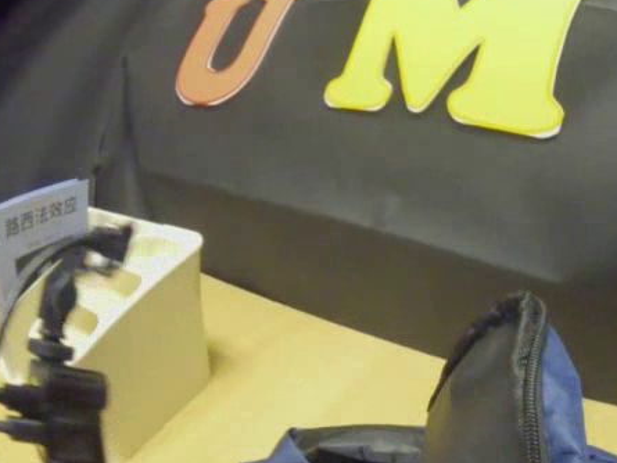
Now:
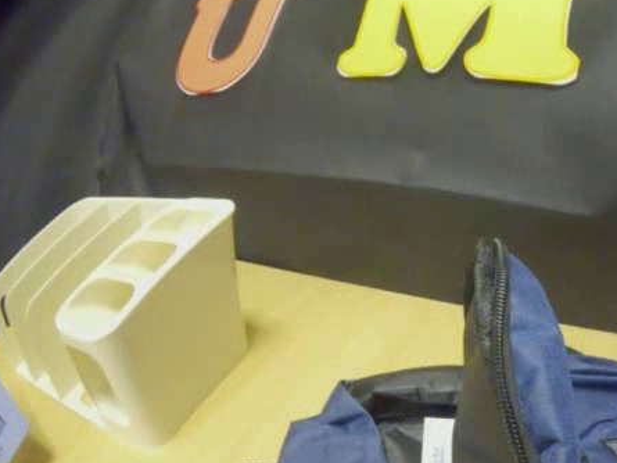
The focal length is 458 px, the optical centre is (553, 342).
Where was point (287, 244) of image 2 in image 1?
[264, 271]
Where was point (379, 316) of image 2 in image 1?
[341, 359]
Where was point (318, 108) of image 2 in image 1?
[302, 136]
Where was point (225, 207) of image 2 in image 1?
[194, 240]
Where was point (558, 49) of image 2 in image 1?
[543, 98]
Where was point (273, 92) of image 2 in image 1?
[263, 113]
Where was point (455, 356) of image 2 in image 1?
[409, 413]
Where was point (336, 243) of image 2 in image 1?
[309, 277]
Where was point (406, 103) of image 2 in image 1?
[388, 141]
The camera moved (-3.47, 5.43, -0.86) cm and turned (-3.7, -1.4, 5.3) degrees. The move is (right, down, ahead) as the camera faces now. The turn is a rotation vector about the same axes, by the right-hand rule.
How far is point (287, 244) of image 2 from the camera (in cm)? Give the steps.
In image 1: (264, 271)
Lens distortion: too large to triangulate
Estimated depth ~ 64.5 cm
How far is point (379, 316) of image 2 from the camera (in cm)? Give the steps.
In image 1: (341, 359)
Lens distortion: too large to triangulate
Estimated depth ~ 58.9 cm
